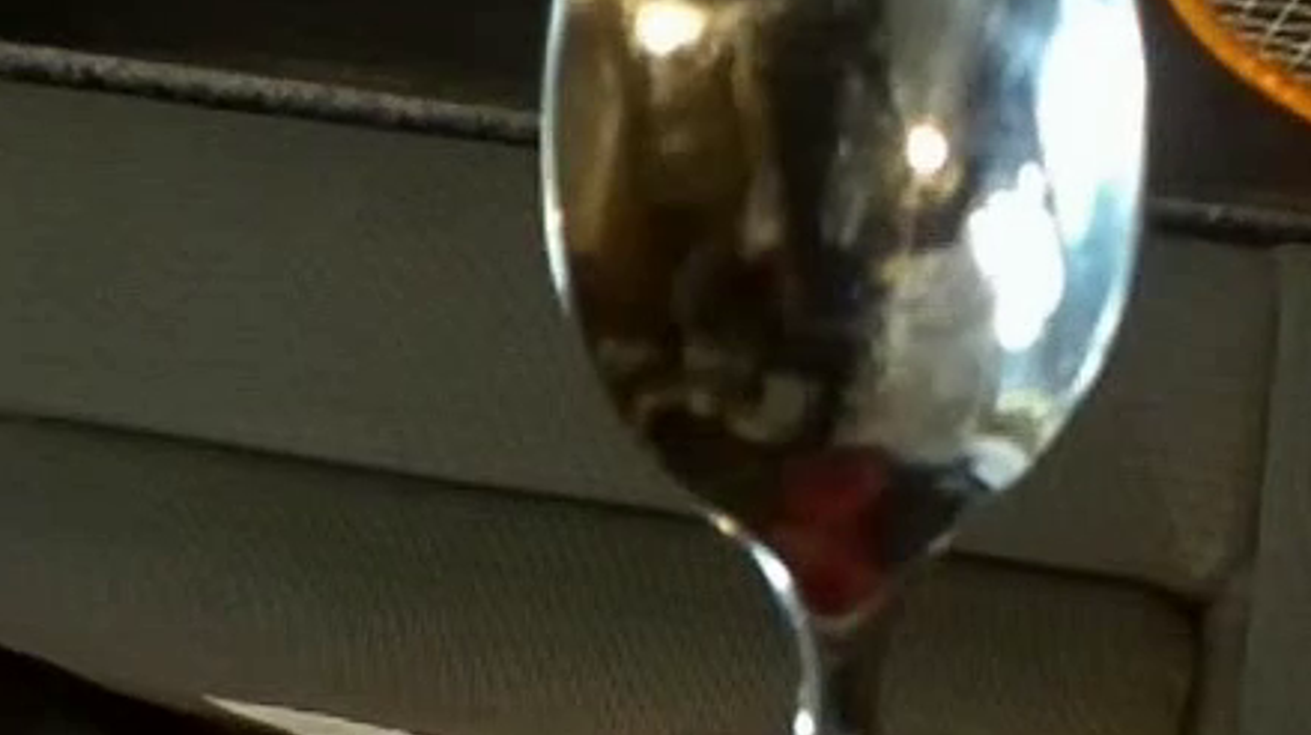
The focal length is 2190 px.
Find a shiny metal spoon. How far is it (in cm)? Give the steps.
Position in the image: (846, 37)
Edge pixels: (547, 168), (1138, 193)
Size in the image = √((1138 - 547)² + (193 - 168)²) = 592 px
True size ≈ 4.0 cm
Depth = focal length × true size / size in the image = 2190 × 4.0 / 592 = 14.8 cm
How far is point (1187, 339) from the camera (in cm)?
122.1
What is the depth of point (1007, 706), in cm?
120.4
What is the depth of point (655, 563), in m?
1.218
